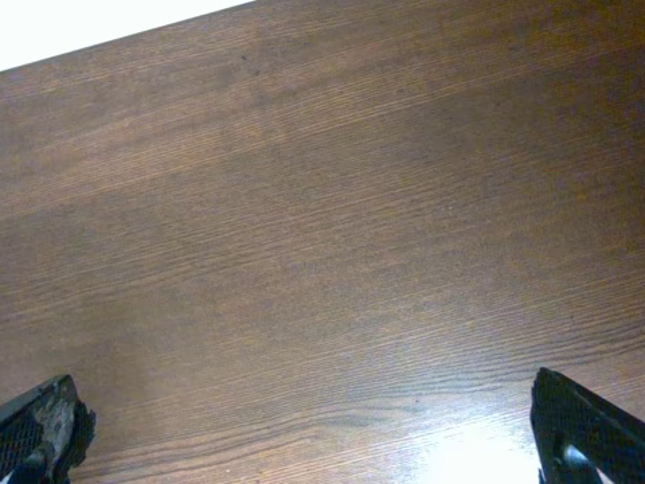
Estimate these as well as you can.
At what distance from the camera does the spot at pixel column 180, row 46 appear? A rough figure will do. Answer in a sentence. The depth is 422 mm.
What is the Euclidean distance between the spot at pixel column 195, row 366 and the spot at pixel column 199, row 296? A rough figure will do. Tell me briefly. Around 64 mm.
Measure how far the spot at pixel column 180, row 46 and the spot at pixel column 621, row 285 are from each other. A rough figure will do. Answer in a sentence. It comes to 477 mm.
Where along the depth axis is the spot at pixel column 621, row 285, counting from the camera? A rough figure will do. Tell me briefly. Somewhere near 420 mm.
